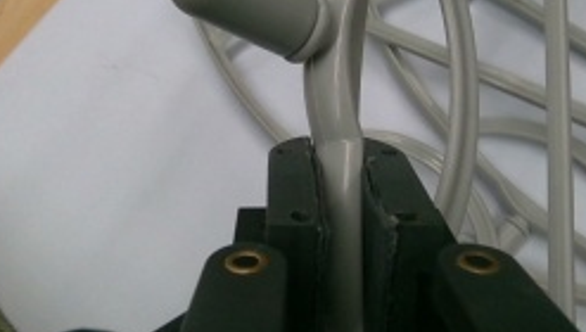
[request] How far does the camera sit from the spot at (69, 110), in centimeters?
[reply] 36.2 centimetres
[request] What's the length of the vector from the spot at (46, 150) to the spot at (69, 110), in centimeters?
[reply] 3.3 centimetres
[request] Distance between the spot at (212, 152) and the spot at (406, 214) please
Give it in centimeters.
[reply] 24.7 centimetres
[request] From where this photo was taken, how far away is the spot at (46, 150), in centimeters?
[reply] 35.4 centimetres
